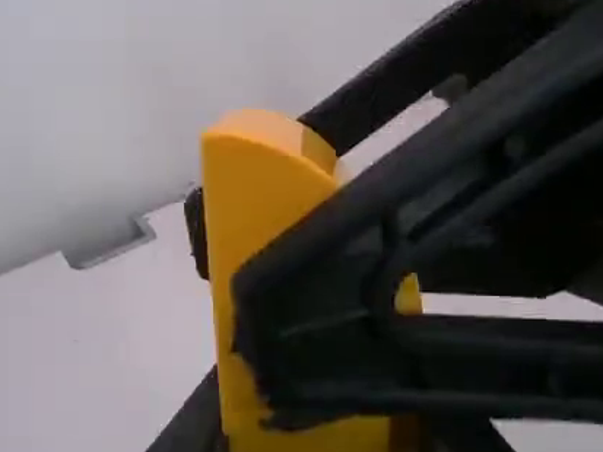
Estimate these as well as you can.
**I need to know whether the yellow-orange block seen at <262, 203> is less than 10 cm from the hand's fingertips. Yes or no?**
Yes

